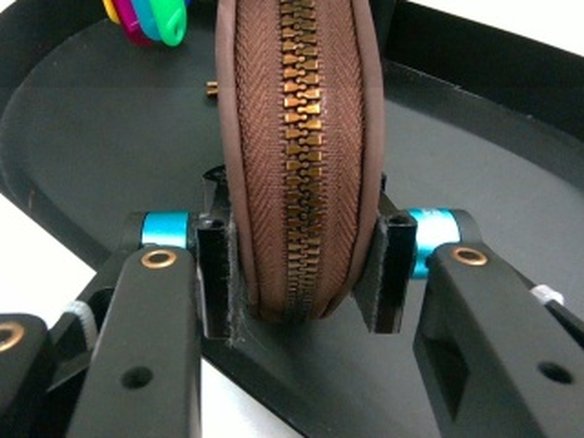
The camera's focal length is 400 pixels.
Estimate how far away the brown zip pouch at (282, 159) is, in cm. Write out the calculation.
Real size ≈ 3.0 cm
Endpoints: (226, 161), (381, 156)
Apparent size = √((381 − 226)² + (161 − 156)²) = 155 px
Depth = focal length × real size / apparent size = 400 × 3.0 / 155 = 7.7 cm
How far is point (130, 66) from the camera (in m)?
0.199
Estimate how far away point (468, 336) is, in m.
0.061
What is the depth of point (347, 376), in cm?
11.8
